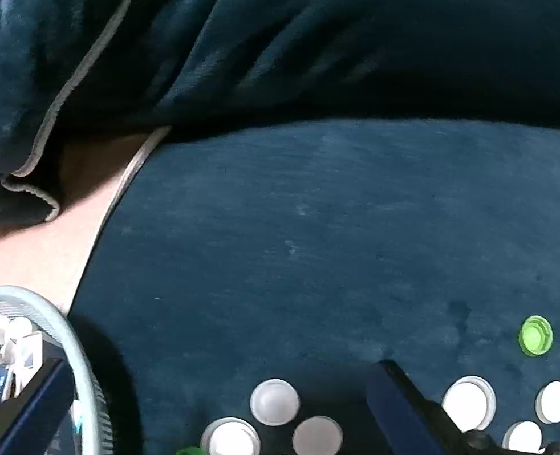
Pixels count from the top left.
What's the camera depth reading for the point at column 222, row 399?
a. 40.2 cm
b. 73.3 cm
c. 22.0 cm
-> c.
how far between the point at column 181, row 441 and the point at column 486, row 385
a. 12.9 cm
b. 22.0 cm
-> b.
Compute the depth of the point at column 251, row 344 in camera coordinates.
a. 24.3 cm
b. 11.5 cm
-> a.
